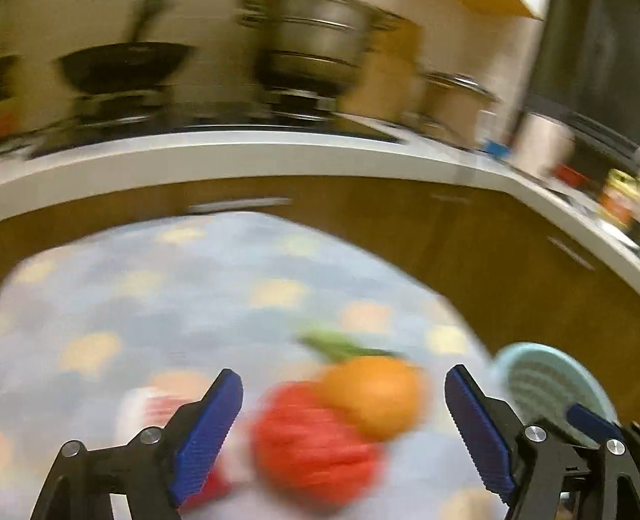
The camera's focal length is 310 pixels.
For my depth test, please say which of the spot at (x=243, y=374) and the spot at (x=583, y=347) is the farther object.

the spot at (x=583, y=347)

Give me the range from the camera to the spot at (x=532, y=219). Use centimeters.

around 72.2 cm

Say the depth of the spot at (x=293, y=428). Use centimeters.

around 15.5 cm

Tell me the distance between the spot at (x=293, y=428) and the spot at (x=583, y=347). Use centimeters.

around 86.5 cm

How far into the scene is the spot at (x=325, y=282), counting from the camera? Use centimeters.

around 34.3 cm

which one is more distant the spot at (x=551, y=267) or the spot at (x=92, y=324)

the spot at (x=551, y=267)

